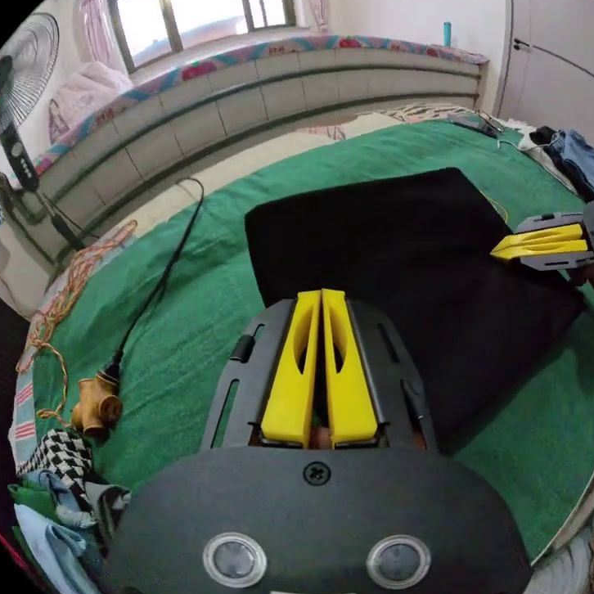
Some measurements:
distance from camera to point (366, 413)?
That's 6.5 centimetres.

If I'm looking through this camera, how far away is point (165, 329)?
32.5 centimetres from the camera.

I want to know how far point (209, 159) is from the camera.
Estimated at 106.4 centimetres.

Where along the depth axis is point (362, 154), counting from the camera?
It's roughly 47.8 centimetres from the lens.

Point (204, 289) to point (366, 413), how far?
It comes to 33.7 centimetres.

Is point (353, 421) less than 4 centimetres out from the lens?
nope

